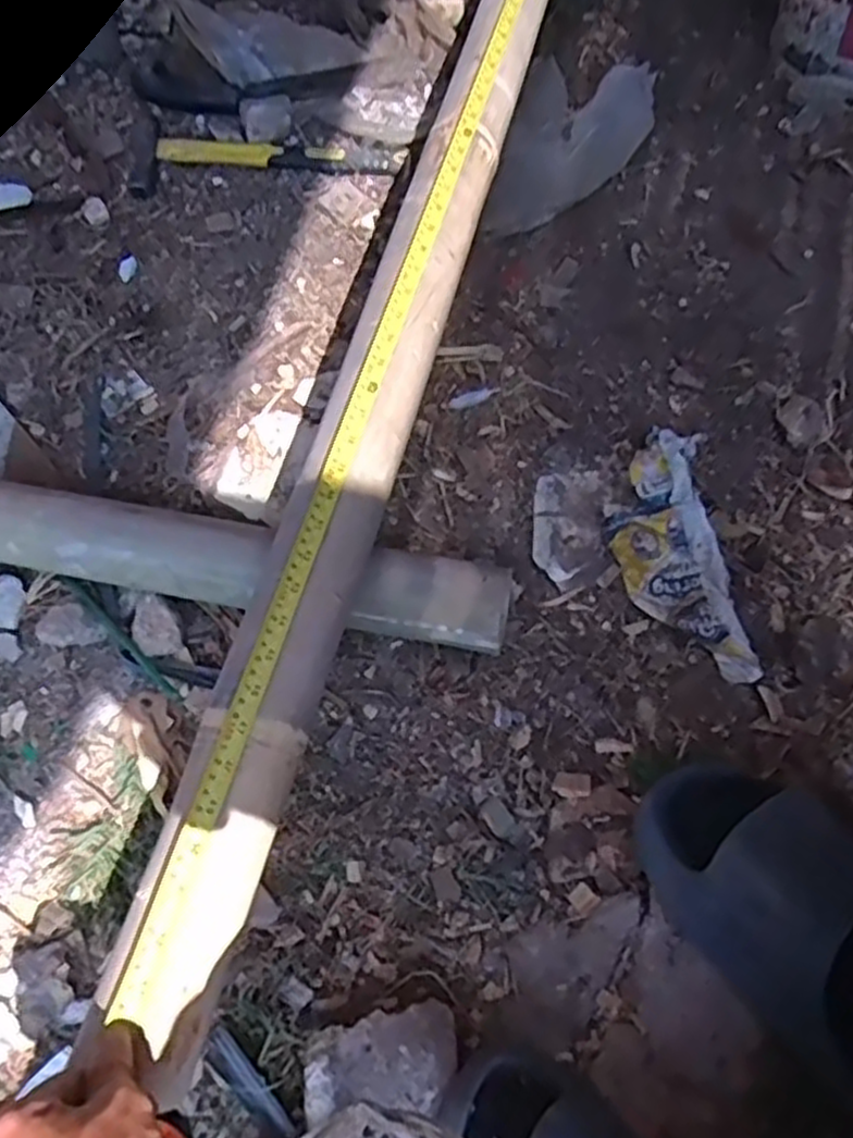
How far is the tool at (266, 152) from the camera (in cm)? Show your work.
Edge pixels: (133, 136), (396, 175)
Actual size across the view ≈ 30.1 cm
Size in pixels = √((396 - 133)² + (175 - 136)²) = 266 px
Focal length ≈ 820 px
Depth = focal length × actual size / size in pixels = 820 × 30.1 / 266 = 92.8 cm
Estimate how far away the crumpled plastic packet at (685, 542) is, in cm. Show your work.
Edge pixels: (658, 428), (730, 683)
Actual size across the view ≈ 22.9 cm
Size in pixels = √((730 - 658)² + (683 - 428)²) = 265 px
Depth = focal length × actual size / size in pixels = 820 × 22.9 / 265 = 70.9 cm
